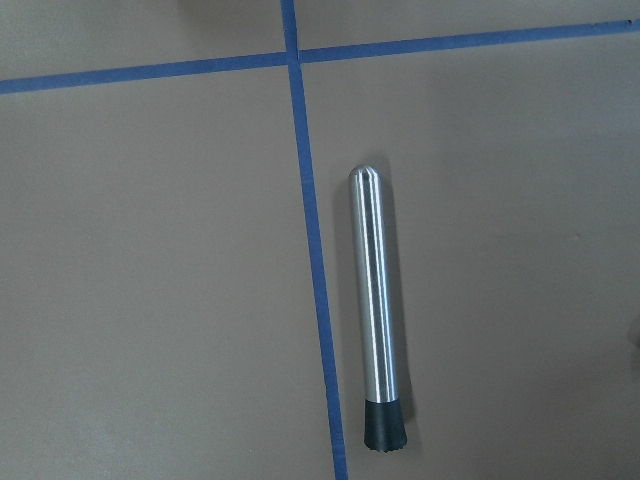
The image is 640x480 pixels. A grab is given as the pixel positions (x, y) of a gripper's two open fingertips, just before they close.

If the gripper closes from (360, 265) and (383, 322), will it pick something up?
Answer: No

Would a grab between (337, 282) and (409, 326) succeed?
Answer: Yes

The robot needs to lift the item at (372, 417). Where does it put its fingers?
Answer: [[343, 307], [403, 302]]

